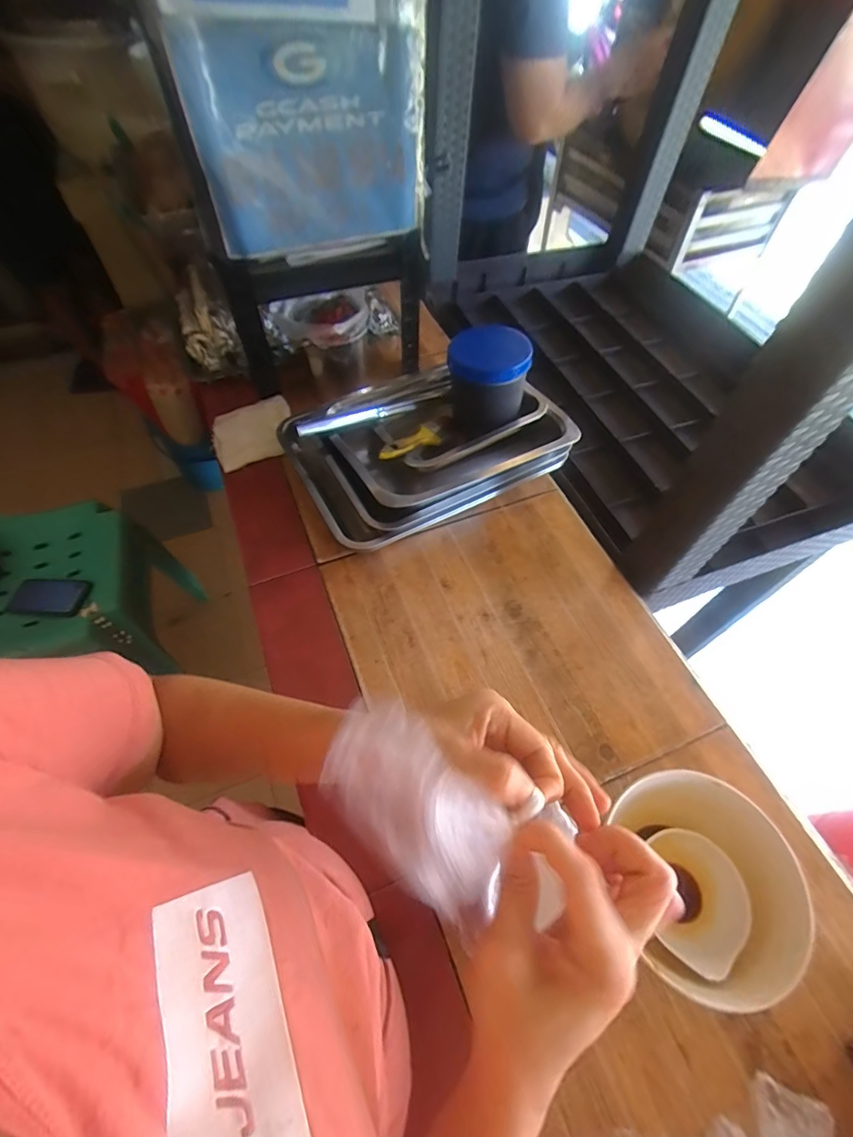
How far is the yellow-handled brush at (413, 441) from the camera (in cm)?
69.6
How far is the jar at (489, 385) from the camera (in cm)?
70.5
